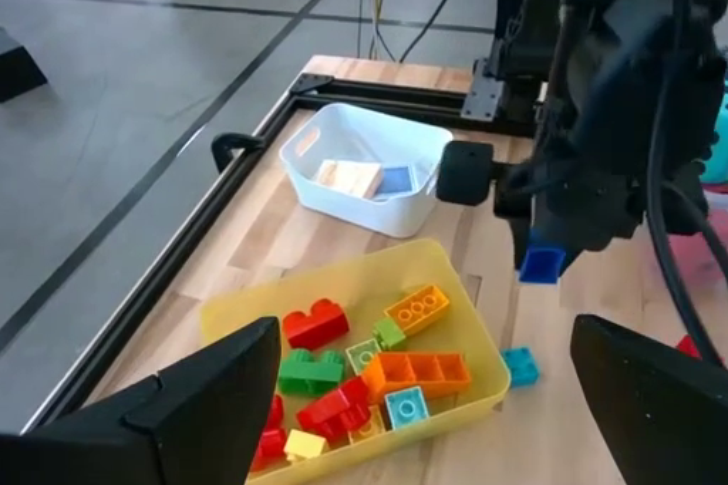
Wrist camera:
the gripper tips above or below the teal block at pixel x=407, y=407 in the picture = above
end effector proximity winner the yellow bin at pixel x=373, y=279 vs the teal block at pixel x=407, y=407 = the teal block
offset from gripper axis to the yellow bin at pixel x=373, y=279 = left 28 mm and down 147 mm
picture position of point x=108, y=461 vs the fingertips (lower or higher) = lower
